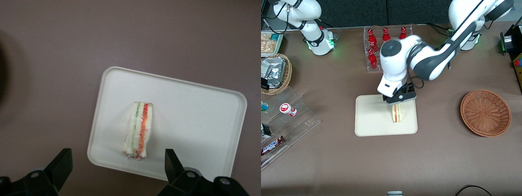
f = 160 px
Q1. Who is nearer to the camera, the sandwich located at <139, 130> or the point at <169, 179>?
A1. point at <169, 179>

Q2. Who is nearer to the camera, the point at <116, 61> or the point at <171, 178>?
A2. point at <171, 178>

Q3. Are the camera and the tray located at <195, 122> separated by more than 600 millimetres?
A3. no

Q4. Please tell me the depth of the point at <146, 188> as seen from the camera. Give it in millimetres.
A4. 421

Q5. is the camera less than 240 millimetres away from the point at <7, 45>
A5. no

